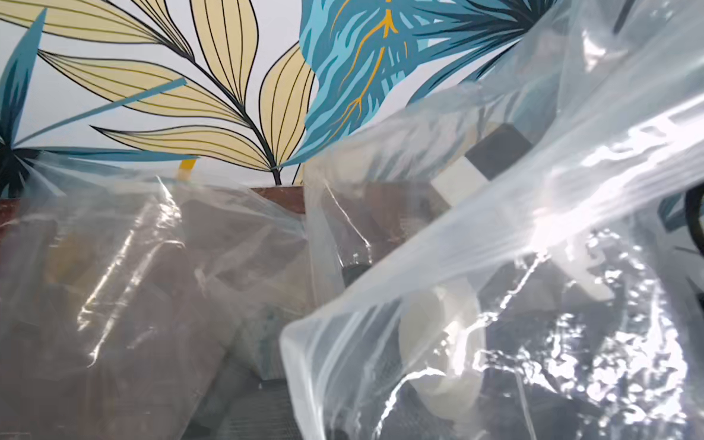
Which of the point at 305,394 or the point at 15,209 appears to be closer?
the point at 305,394

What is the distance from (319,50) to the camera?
1.834ft

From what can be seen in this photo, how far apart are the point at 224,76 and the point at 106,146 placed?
0.177 m

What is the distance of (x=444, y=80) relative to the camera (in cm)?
69.1

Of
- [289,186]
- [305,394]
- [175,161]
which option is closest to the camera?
[305,394]

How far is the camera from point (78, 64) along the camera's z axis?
437mm

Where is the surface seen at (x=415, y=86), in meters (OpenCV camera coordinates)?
(0.103, -0.206, 0.671)

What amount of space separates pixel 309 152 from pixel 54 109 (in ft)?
1.150

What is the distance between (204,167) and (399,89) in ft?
1.085

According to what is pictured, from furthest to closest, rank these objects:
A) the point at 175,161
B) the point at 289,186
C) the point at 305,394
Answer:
the point at 289,186
the point at 175,161
the point at 305,394

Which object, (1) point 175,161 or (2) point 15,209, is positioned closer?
(2) point 15,209

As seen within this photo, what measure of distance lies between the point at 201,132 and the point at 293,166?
0.525ft

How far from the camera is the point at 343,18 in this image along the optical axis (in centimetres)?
54.7

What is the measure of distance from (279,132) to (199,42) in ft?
0.547

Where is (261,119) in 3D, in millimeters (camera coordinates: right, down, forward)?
(-136, -140, 581)

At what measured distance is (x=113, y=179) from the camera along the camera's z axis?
0.527m

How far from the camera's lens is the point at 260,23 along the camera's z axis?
503 mm

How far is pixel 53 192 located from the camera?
485 mm

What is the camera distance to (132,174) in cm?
53.9

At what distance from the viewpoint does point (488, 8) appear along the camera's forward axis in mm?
642

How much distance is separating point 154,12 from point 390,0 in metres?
0.311

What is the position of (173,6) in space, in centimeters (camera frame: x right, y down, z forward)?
(-20.9, -23.2, 44.8)
